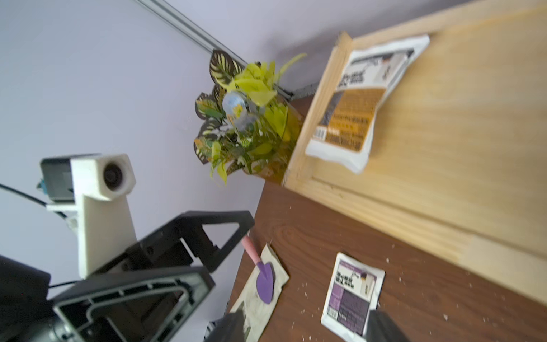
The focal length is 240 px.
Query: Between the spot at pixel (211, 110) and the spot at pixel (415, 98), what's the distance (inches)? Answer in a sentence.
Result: The estimated distance from the spot at pixel (415, 98) to the spot at pixel (211, 110) is 16.8 in.
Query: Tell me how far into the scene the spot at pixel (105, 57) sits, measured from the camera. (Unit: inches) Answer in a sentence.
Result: The range from the camera to the spot at pixel (105, 57) is 22.8 in.
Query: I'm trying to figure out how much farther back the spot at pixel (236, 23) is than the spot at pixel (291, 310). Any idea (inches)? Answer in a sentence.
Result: In this image, the spot at pixel (236, 23) is behind the spot at pixel (291, 310) by roughly 4.3 in.
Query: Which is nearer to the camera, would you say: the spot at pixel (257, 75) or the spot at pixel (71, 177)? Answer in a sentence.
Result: Depth-wise, of the spot at pixel (257, 75) and the spot at pixel (71, 177), the nearer is the spot at pixel (71, 177).
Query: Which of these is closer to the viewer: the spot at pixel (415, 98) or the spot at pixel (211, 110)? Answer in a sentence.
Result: Looking at the spot at pixel (415, 98) and the spot at pixel (211, 110), the camera sits closer to the spot at pixel (415, 98).
